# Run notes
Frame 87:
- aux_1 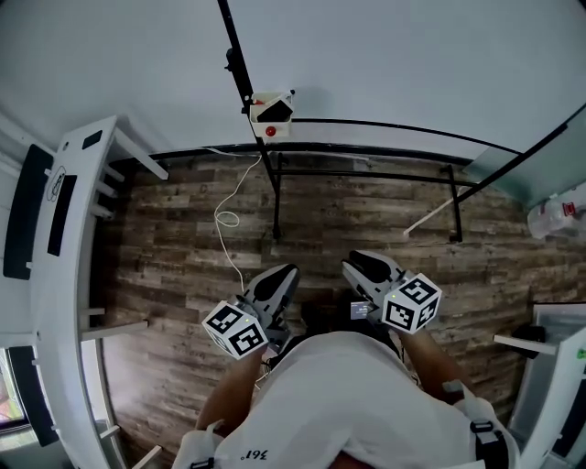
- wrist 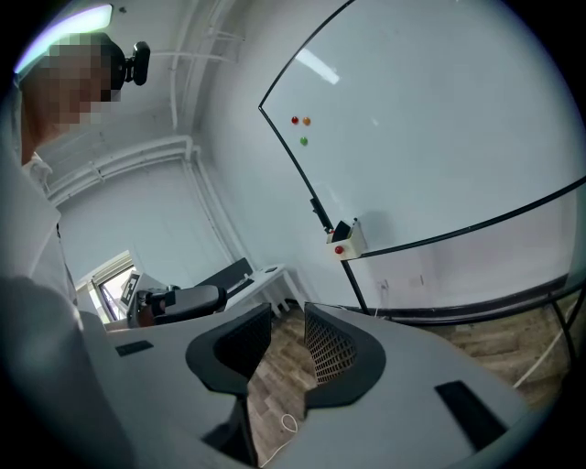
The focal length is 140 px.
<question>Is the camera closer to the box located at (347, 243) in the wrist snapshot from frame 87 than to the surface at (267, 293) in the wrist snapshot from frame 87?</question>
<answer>yep</answer>
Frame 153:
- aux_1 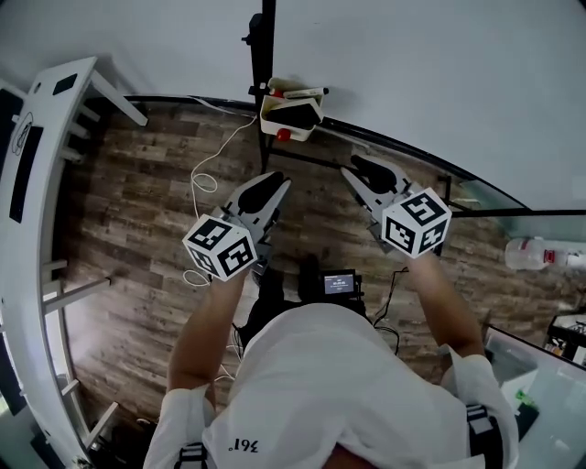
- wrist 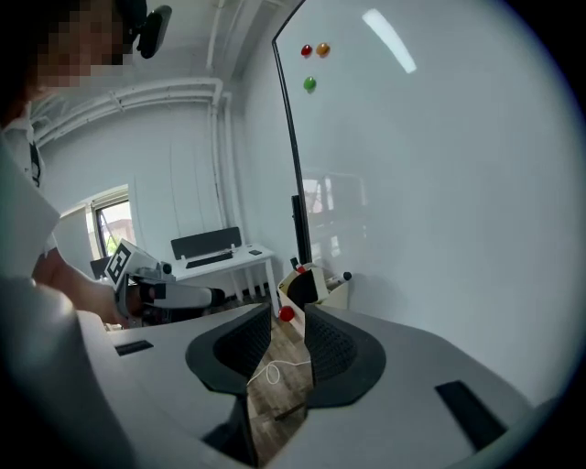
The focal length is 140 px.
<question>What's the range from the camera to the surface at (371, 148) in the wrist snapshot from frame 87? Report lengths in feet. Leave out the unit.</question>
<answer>1.2</answer>
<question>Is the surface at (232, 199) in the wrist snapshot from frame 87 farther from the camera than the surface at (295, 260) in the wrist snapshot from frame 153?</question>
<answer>yep</answer>
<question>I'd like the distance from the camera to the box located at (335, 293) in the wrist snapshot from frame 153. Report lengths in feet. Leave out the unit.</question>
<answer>0.7</answer>
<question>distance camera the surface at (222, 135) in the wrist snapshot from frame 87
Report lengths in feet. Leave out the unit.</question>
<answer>4.8</answer>
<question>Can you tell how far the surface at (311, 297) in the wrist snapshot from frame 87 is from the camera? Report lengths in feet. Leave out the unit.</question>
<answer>5.4</answer>
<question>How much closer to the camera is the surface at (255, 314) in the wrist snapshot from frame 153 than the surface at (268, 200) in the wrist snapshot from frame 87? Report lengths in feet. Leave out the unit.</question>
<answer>4.3</answer>
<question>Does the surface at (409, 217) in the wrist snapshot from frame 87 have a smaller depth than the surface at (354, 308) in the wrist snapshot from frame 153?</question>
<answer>nope</answer>
